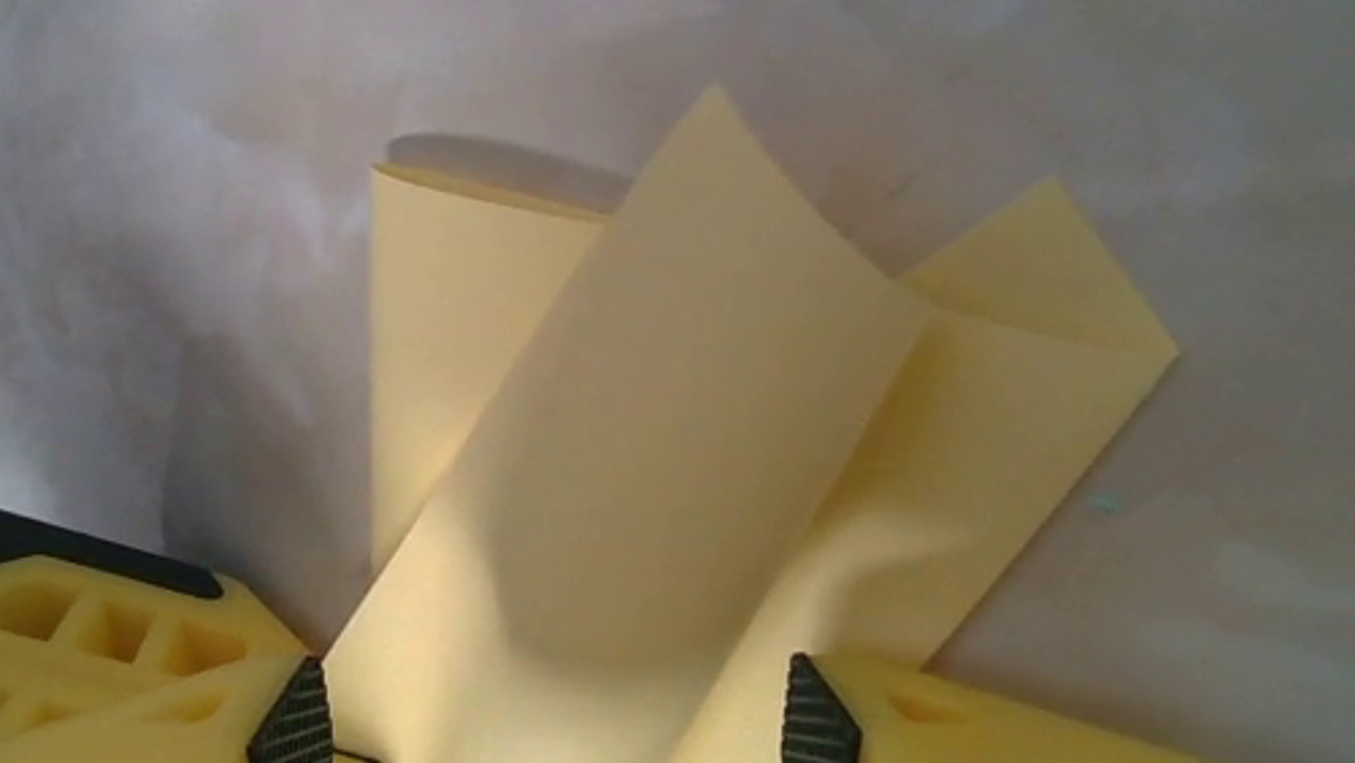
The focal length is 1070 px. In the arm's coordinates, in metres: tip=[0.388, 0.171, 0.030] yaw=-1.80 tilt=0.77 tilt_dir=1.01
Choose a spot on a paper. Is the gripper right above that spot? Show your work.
Paper: pixel (1042, 353)
Going straight down, the gripper lands at: (667, 635)
Gap right in the picture ~ 0.031 m
Gap up in the picture ~ 0.034 m
Picture right, in the arm's axes = (cos(yaw), sin(yaw)) = (cos(-1.80), sin(-1.80)) = (-0.227, -0.974)
Picture up, in the arm's axes = (-sin(yaw), cos(yaw)) = (0.974, -0.227)
Move = gap right * picture right + gap up * picture up = 0.031 * (-0.227, -0.974) + 0.034 * (0.974, -0.227) = (0.026, -0.038) m
Target = tip + move = (0.388, 0.171) + (0.026, -0.038) = (0.414, 0.133) m
Distance to move = sqrt(0.026**2 + (-0.038)**2) = 0.046 m
Lined up (within 0.02 m)? 0.046 >= 0.02, so no
